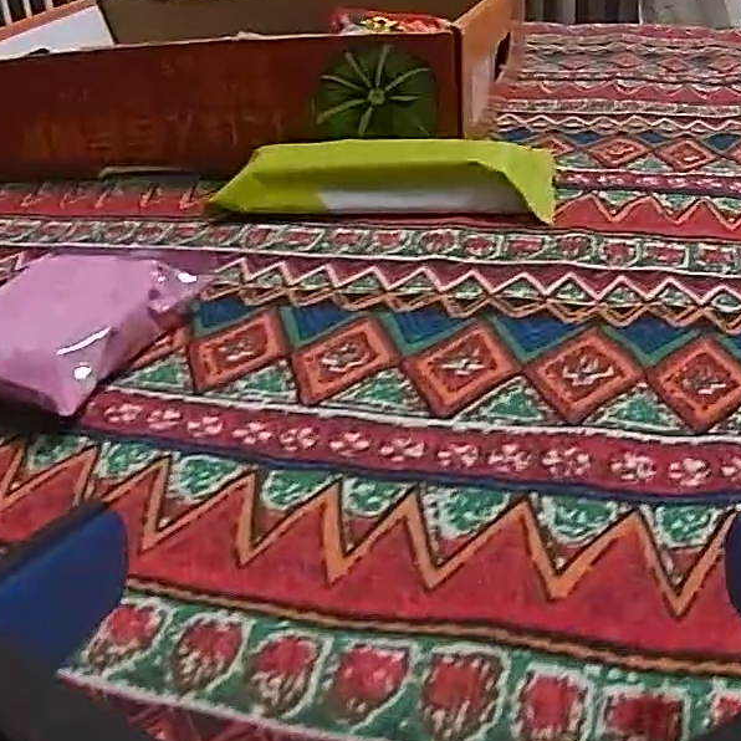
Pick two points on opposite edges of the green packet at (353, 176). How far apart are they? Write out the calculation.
True span ≈ 13.0 cm
Edge pixels: (238, 174), (553, 182)
Apparent span = √((553 − 238)² + (182 − 174)²) = 315 px
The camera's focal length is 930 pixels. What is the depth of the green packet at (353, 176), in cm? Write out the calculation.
Distance = focal length × true span / apparent span = 930 × 13.0 / 315 = 38.4 cm
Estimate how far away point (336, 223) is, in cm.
37.4
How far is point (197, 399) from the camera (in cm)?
25.8
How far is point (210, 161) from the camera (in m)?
0.43
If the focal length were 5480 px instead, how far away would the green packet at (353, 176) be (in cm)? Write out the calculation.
Distance = focal length × true span / apparent span = 5480 × 13.0 / 315 = 226.2 cm
